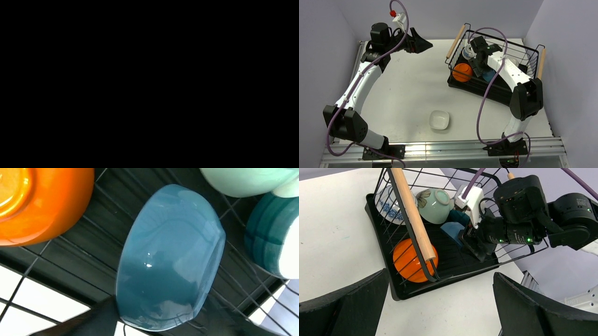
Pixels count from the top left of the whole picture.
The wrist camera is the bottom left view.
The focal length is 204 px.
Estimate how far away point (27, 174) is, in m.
0.102
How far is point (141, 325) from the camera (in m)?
0.138
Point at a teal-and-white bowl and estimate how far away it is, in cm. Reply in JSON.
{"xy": [281, 234], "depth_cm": 19.3}
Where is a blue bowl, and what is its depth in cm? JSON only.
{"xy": [170, 257], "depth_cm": 11.6}
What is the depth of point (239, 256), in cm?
26.5
